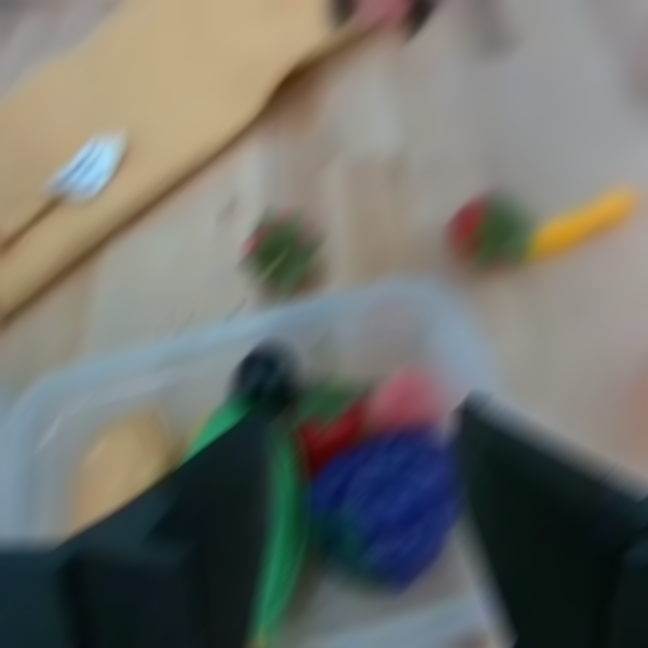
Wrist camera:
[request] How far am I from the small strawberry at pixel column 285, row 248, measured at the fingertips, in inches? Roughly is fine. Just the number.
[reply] 7
